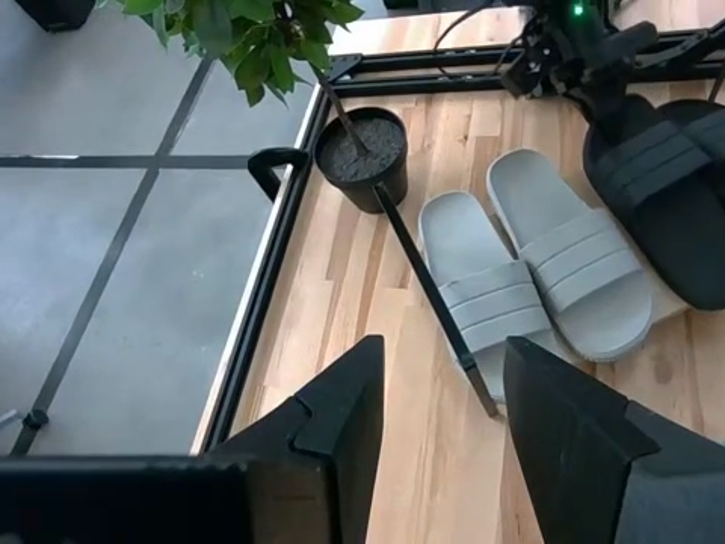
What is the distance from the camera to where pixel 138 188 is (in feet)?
7.52

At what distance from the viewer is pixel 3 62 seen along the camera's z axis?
3198 millimetres

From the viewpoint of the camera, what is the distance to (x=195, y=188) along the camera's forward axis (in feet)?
7.15

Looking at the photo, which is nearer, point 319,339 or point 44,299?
point 319,339

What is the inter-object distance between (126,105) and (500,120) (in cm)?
249.0

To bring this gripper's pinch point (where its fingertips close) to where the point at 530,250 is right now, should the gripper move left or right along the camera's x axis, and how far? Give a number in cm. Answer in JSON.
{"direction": "right", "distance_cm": 14.8}

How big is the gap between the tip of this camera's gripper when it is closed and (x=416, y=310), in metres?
0.50

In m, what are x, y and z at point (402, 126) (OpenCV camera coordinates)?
(0.052, -0.184, 0.617)

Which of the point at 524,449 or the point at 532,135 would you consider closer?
the point at 524,449

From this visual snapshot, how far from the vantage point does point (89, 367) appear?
188.2cm

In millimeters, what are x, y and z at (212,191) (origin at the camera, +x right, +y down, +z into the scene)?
(-630, -342, 2138)

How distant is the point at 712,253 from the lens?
44.4 centimetres

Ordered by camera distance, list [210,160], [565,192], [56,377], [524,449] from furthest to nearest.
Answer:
[210,160] > [56,377] > [565,192] > [524,449]

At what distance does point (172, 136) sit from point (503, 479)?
2.33 metres

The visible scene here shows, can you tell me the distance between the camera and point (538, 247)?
47.3cm

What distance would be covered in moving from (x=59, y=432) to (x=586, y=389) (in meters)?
2.09

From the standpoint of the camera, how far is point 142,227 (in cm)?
215.9

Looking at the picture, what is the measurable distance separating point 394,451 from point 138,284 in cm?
173.1

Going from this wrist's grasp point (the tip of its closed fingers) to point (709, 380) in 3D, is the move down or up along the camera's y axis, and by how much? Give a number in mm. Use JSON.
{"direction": "down", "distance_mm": 89}

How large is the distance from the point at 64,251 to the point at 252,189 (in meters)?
0.89

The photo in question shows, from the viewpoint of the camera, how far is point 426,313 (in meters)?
0.60

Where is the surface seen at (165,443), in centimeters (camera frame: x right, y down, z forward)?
(-63.4, 55.5, 163.6)

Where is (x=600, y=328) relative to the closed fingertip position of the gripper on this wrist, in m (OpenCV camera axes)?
(0.207, 0.034, 0.338)

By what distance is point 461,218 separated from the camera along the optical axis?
0.56 metres

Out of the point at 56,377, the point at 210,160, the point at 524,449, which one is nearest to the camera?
the point at 524,449

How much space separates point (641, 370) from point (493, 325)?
0.579 feet

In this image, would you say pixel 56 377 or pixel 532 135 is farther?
pixel 56 377
